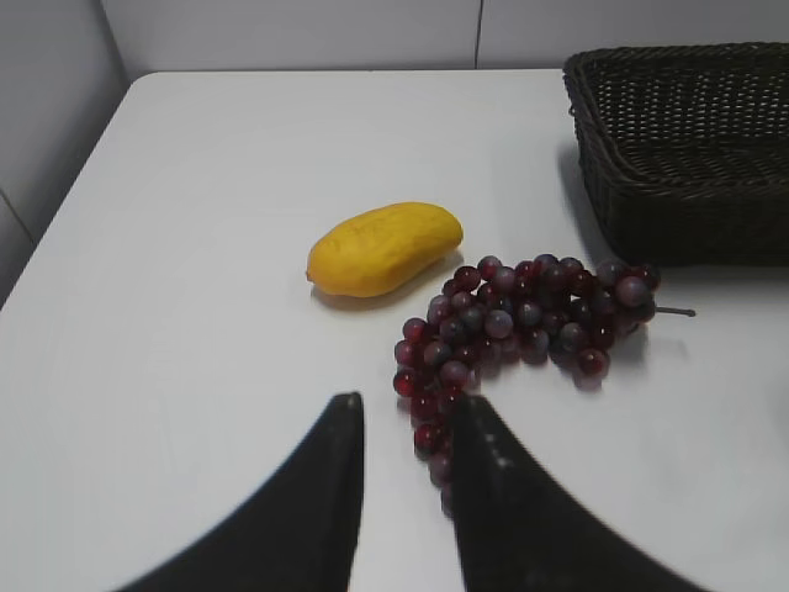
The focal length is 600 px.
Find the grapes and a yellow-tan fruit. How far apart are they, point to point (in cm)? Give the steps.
Grapes: at (517, 332), depth: about 40.0 cm
Yellow-tan fruit: at (384, 249), depth: about 42.0 cm
Offset across the image: about 10.4 cm
Depth offset = 42.0 - 40.0 = 2.0 cm
Distance = sqrt(offset across the image^2 + depth offset^2) = sqrt(10.4^2 + 2.0^2) = 10.6 cm
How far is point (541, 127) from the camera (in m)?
0.622
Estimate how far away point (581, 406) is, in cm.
39.3
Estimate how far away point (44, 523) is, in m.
0.334
